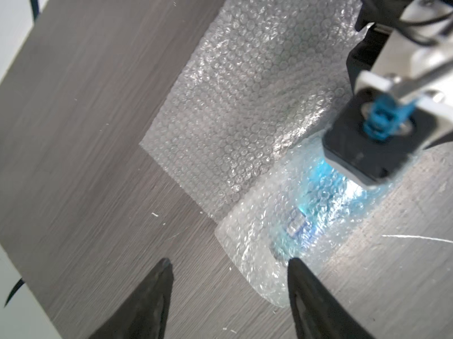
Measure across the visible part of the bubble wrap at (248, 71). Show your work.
Actual size ≈ 17.6 cm
Edge pixels: (207, 30), (310, 133)
Size in pixels = √((310 − 207)² + (133 − 30)²) = 146 px
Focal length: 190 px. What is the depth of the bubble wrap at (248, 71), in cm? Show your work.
Distance = focal length × actual size ÷ size in pixels = 190 × 17.6 ÷ 146 = 22.9 cm
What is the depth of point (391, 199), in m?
0.19
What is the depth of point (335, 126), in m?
0.09
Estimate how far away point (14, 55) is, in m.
0.34
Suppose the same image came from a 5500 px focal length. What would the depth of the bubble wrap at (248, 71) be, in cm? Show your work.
Distance = focal length × actual size ÷ size in pixels = 5500 × 17.6 ÷ 146 = 663.0 cm
